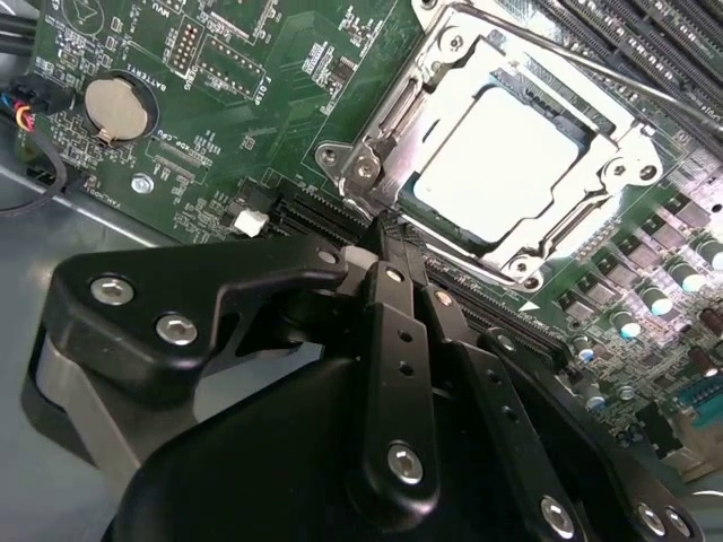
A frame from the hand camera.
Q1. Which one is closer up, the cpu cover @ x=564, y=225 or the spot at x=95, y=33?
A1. spot at x=95, y=33

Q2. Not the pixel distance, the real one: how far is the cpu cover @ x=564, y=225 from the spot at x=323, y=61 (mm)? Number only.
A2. 100

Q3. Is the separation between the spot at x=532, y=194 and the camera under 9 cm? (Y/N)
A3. N

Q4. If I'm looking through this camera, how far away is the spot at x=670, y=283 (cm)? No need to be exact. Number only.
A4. 18

